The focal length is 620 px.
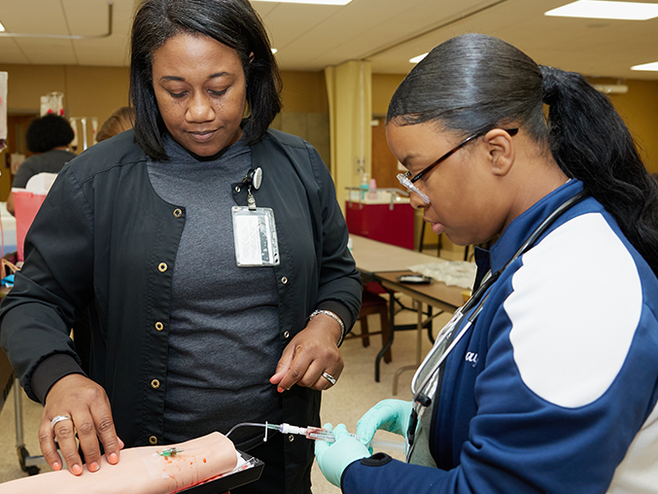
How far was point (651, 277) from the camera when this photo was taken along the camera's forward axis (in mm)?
715

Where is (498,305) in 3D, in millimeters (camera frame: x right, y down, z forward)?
(194, 68, 742)

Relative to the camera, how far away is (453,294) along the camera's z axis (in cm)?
327

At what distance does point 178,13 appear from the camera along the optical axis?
1018mm

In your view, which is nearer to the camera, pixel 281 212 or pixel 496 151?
pixel 496 151

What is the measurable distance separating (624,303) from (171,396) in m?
0.74

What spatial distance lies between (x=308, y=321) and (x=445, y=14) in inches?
230

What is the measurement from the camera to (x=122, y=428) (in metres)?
1.09

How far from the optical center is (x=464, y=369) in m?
0.79

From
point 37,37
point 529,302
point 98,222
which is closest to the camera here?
point 529,302

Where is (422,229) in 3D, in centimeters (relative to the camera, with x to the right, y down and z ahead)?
(123, -24, 848)

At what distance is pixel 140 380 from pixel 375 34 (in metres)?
6.88

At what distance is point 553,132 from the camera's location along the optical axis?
2.82ft

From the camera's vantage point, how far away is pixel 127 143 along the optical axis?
1150 millimetres

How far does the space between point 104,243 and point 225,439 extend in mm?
416

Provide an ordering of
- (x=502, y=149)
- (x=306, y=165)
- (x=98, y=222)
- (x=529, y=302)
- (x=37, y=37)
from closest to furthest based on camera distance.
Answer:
(x=529, y=302), (x=502, y=149), (x=98, y=222), (x=306, y=165), (x=37, y=37)

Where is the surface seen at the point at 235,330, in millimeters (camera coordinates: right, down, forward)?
(-165, 147, 1091)

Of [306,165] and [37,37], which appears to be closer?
[306,165]

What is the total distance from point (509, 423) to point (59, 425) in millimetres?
566

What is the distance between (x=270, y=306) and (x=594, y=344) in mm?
620

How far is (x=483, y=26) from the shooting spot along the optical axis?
6.66m

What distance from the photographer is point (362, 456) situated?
0.87 m

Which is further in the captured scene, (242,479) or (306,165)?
(306,165)
